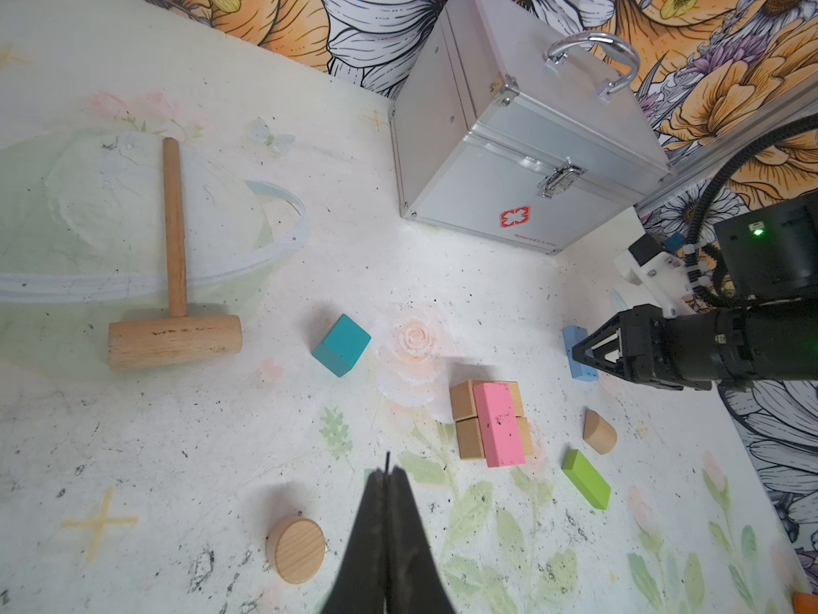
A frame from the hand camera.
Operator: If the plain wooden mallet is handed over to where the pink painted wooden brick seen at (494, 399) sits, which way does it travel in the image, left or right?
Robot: right
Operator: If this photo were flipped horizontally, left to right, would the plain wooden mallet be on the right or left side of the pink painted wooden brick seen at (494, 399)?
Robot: right
